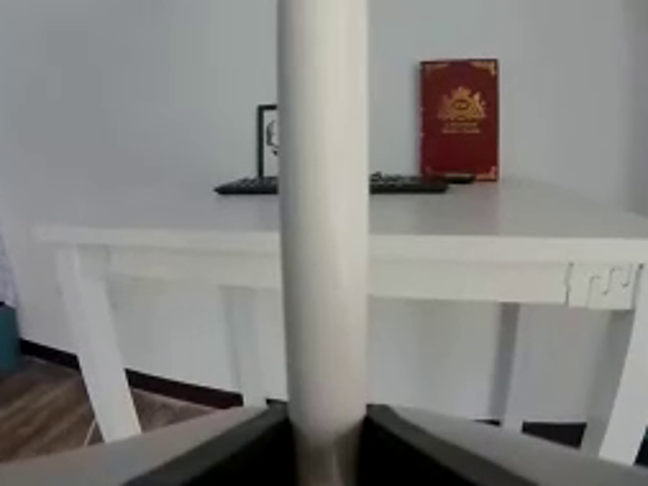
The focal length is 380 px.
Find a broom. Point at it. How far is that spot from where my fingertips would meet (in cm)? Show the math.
Where the fingertips would meet: at (309, 403), depth ≈ 10.7 cm
Broom: at (324, 88), depth ≈ 8.8 cm
Ahead = object depth - fingertip depth = 8.8 - 10.7 = -1.9 cm
Right of the fingertips ≈ 0.5 cm
Down from the fingertips ≈ -8.5 cm
Straight-line distance = sqrt(ahead^2 + right^2 + down^2) = sqrt((-1.9)^2 + 0.5^2 + (-8.5)^2) = 8.7 cm
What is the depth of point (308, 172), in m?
0.09
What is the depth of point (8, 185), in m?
1.28
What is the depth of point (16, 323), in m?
1.41
